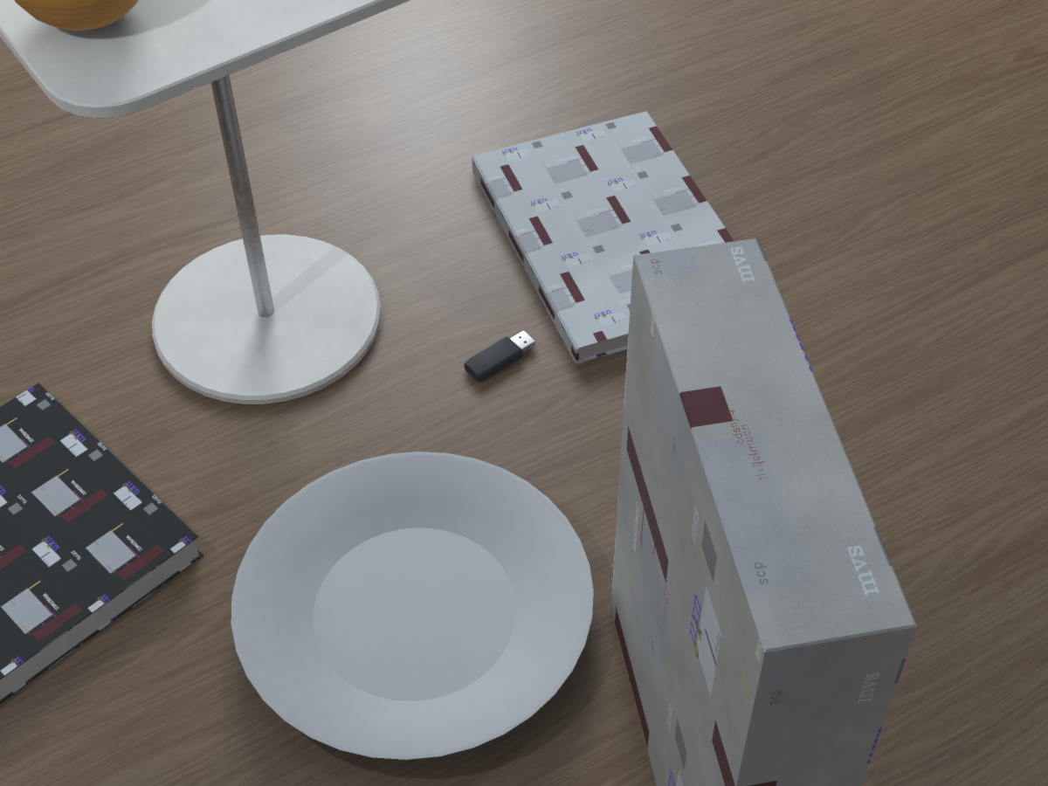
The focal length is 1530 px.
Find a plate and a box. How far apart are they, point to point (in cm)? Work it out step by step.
Plate: at (412, 605), depth ≈ 85.7 cm
Box: at (744, 541), depth ≈ 55.1 cm
Gap in the image plane ≈ 15.6 cm
Depth gap = 85.7 - 55.1 = 30.6 cm
Total distance = √(gap in the image plane² + depth gap²) = √(15.6² + 30.6²) = 34.3 cm
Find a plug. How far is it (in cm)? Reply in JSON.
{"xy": [499, 356], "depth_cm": 97.1}
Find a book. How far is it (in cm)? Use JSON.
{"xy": [594, 220], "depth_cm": 104.2}
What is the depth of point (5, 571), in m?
0.855
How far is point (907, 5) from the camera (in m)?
1.222
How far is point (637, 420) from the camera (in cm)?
69.2
